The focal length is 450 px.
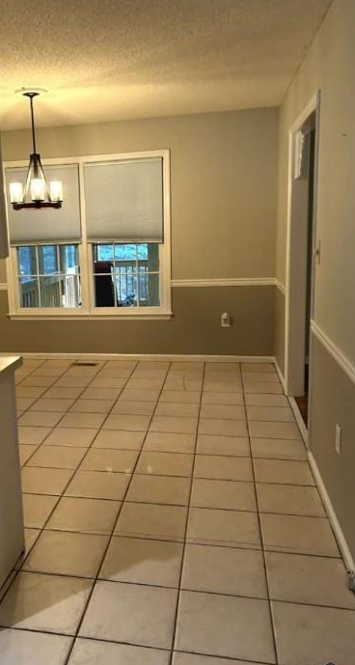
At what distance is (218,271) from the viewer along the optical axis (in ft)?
15.2

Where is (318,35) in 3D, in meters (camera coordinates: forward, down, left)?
(2.49, -1.63, -0.77)

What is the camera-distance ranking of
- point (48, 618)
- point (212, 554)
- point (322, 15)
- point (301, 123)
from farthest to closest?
point (301, 123) → point (322, 15) → point (212, 554) → point (48, 618)

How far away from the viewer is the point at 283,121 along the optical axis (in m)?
3.99

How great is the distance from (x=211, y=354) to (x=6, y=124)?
3.09 m

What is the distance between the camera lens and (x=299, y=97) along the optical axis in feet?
10.3

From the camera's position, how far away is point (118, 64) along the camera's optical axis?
2.96 metres

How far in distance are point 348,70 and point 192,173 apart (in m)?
2.69

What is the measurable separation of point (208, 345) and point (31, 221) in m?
2.28

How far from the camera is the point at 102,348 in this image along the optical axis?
16.3 ft

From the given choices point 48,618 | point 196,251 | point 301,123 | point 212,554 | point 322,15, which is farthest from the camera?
point 196,251

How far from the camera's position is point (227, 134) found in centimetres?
436

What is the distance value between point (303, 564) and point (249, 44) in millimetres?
2804

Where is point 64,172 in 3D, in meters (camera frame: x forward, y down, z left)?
(4.67, -1.65, 1.17)

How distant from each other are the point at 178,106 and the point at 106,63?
1273mm

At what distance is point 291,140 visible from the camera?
341 centimetres

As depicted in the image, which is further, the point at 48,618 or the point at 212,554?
the point at 212,554

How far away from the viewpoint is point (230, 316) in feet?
15.4

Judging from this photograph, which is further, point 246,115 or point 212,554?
point 246,115

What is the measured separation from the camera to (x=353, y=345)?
71.2 inches

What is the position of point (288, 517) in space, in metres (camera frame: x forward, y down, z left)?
(2.18, 0.88, -0.53)

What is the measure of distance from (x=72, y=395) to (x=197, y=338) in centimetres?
149

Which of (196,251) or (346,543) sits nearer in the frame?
(346,543)
